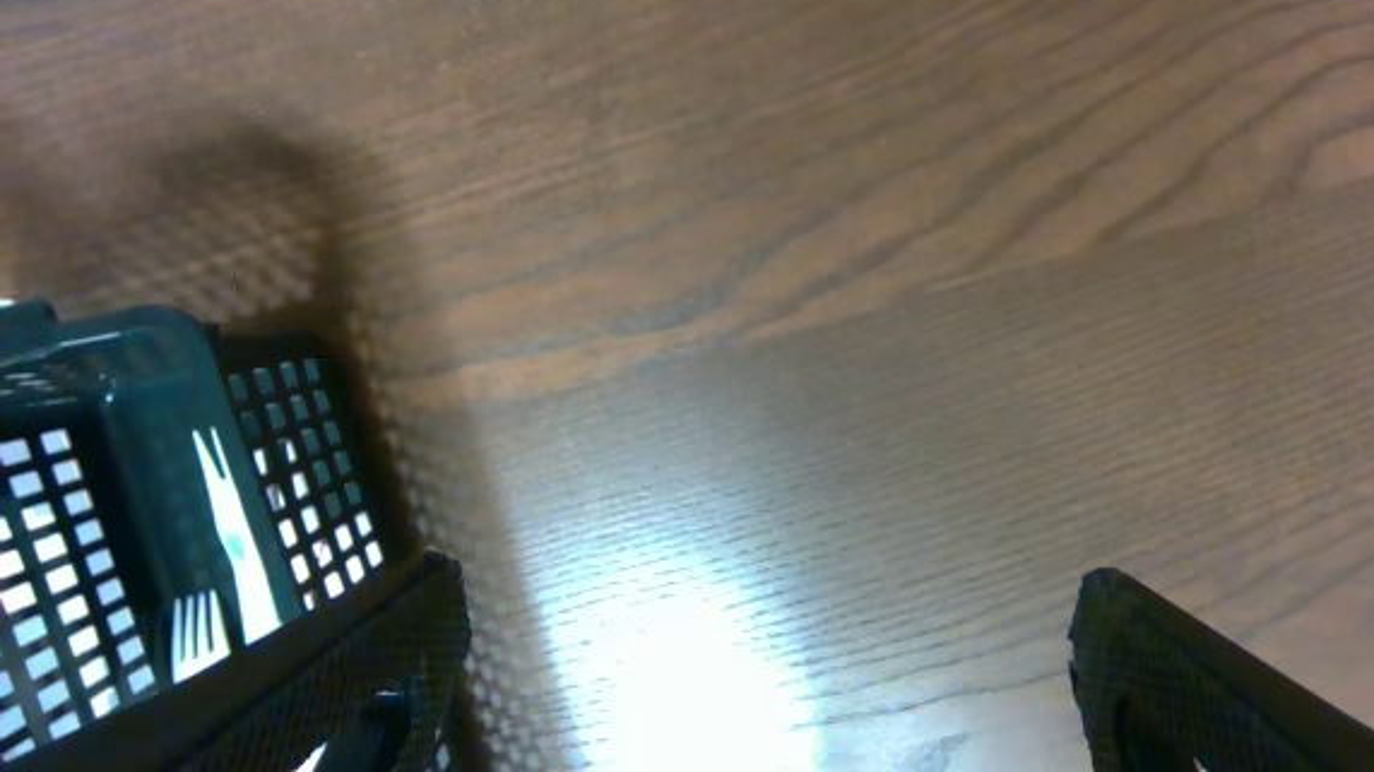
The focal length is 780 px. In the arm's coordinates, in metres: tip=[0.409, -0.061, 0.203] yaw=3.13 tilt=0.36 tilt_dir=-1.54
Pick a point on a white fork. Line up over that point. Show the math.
White fork: pixel (200, 643)
Where the gripper would land: (774, 388)
Gap right in the picture: about -0.231 m
Gap up in the picture: about -0.106 m
Picture right, in the arm's axes = (cos(yaw), sin(yaw)) = (cos(3.13), sin(3.13)) = (-1.000, 0.012)
Picture up, in the arm's axes = (-sin(yaw), cos(yaw)) = (-0.012, -1.000)
Move = gap right * picture right + gap up * picture up = -0.231 * (-1.000, 0.012) + (-0.106) * (-0.012, -1.000) = (0.232, 0.103) m
New position = tip + move = (0.409, -0.061) + (0.232, 0.103) = (0.641, 0.042) m
Length of the move = sqrt(0.232^2 + 0.103^2) = 0.254 m
Lined up before the move (within 0.02 m)? 0.254 >= 0.02, so no
